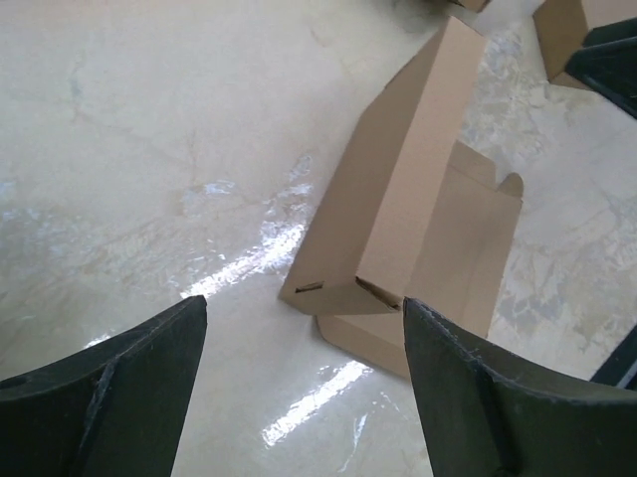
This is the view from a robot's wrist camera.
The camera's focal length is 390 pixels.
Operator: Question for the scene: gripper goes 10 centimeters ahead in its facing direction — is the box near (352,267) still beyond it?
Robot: no
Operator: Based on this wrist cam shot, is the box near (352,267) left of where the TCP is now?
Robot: no
